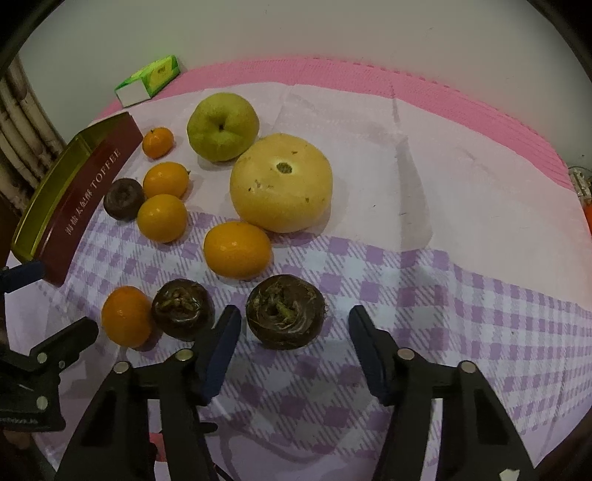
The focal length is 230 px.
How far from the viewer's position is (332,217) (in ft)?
0.528

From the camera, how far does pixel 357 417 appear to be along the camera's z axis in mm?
102

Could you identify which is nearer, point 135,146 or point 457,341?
point 457,341

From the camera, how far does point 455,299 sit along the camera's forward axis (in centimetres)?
11.8

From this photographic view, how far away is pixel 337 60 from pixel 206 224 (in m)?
0.400

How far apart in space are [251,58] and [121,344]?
513 millimetres

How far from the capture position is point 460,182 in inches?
6.80

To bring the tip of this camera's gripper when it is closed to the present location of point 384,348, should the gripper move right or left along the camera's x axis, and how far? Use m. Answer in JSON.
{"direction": "right", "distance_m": 0.034}

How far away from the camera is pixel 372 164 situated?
0.598 ft

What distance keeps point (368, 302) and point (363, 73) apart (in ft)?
1.229

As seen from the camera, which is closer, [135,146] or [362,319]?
[362,319]

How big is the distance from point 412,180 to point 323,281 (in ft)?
0.363

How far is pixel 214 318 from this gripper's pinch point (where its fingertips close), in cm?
5.1

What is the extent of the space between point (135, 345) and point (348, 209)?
6.90 inches

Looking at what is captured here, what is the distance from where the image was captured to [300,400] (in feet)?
0.361

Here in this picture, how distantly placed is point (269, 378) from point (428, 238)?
133mm

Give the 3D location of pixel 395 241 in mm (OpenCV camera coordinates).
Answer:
(71, -7, 150)

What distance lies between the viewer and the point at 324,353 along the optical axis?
122 millimetres

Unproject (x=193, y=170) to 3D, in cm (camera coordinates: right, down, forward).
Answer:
(-9.7, -7.8, 19.3)

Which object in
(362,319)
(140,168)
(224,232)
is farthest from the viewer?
(140,168)

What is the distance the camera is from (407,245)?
14.5 cm

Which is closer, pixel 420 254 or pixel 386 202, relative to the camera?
pixel 420 254

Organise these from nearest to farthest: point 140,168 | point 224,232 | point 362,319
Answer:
point 362,319 → point 224,232 → point 140,168

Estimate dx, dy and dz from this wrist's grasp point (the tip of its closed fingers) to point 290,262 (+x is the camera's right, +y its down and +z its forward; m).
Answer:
(-0.004, -0.029, 0.018)

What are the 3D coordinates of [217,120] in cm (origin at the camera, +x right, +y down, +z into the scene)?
(-6.3, -10.6, 15.6)

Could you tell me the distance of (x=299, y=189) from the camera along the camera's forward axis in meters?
0.122

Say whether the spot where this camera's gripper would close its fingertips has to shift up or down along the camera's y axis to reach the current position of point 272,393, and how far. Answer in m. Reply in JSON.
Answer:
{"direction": "down", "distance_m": 0.045}
